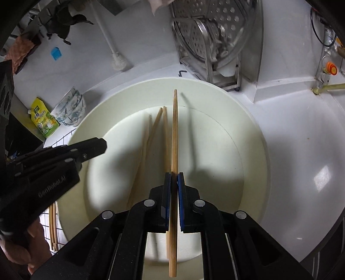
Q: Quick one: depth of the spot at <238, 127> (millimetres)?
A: around 155 mm
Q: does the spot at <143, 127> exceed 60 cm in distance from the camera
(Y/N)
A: N
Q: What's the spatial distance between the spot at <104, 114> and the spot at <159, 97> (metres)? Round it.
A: around 0.11 m
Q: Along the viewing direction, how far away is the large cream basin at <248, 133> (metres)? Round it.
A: around 0.14 m
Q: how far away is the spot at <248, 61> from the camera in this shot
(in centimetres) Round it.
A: around 19 cm
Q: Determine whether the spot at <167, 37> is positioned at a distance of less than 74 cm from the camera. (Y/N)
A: Y
